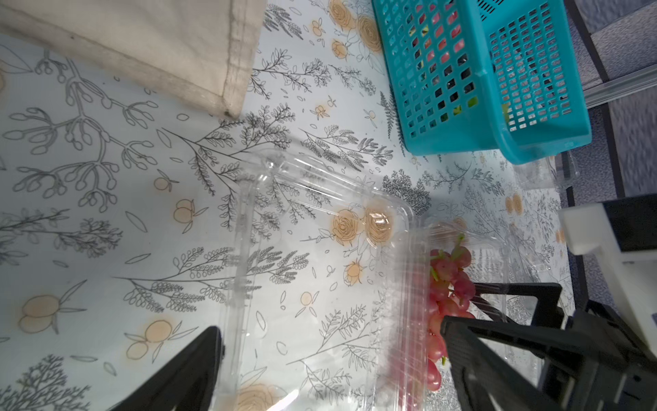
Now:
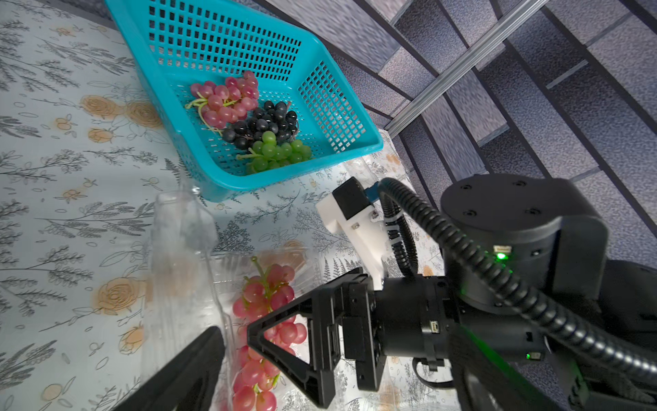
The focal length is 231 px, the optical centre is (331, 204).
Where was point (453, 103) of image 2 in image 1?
out of view
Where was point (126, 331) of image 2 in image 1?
[348, 263]
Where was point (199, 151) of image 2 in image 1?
[496, 103]
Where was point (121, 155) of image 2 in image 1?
[352, 78]
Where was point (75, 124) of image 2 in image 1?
[324, 31]
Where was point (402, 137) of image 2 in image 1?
hidden
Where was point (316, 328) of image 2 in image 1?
moved
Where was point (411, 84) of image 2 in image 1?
[623, 58]
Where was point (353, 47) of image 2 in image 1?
out of view
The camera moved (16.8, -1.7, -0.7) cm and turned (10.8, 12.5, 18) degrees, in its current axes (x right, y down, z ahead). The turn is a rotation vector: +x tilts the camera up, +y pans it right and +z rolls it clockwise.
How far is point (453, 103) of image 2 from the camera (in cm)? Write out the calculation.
Match in image 1: out of view, so can't triangulate
Estimated depth ≈ 70.0 cm
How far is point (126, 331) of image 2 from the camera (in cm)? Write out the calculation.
Match in image 1: (348, 263)
Lens distortion: small, but non-square pixels can throw off triangulation
Estimated depth ≈ 19.7 cm
